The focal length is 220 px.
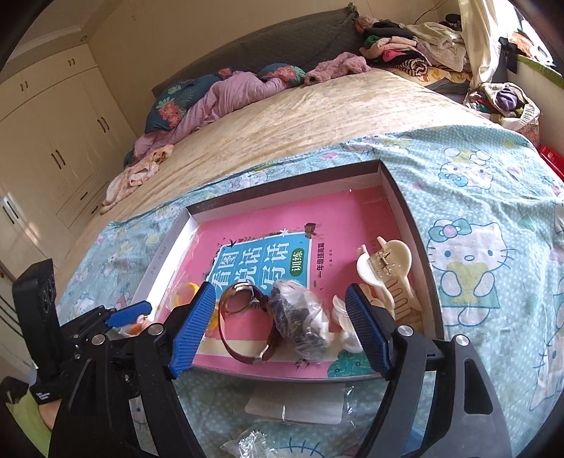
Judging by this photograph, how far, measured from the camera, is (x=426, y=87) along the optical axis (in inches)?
35.89

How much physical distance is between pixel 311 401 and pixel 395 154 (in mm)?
326

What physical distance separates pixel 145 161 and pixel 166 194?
2.258ft

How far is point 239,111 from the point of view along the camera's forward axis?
45.39 inches

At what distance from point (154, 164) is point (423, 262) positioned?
1.156 metres

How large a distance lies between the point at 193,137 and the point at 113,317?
4.051 ft

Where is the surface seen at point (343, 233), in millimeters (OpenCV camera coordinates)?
(67, 2, 221)

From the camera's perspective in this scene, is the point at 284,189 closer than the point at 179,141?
Yes

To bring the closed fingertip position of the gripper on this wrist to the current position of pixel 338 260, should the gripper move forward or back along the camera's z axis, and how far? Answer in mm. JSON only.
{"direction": "forward", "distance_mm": 68}

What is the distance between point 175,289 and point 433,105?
2.290 feet

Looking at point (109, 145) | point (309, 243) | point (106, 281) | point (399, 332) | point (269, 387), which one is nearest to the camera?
point (399, 332)

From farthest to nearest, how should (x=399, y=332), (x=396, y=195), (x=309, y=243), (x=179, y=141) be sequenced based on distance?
(x=179, y=141), (x=309, y=243), (x=396, y=195), (x=399, y=332)

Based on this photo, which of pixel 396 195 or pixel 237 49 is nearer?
pixel 396 195

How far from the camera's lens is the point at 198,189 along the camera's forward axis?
0.455m

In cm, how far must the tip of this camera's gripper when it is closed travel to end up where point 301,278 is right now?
7.2

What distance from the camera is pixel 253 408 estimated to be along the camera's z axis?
0.384 feet

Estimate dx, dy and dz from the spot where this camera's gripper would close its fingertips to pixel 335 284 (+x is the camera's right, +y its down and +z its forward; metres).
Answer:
(0.047, 0.010, 0.052)

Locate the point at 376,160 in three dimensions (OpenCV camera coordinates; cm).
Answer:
(11.7, -8.5, 23.3)

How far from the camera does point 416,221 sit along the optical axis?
19.2cm

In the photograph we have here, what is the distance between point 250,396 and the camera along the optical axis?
13.9 cm

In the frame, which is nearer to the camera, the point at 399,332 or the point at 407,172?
the point at 399,332

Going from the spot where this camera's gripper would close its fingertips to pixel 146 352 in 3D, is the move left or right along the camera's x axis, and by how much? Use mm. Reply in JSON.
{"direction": "left", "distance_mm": 49}

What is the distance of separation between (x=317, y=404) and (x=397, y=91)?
0.842 m

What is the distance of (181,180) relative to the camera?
58.6 cm

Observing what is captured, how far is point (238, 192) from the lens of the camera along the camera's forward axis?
0.987 ft

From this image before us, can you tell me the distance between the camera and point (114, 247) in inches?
18.06

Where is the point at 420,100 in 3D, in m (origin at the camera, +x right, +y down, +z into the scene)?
(0.412, -0.385, 0.448)
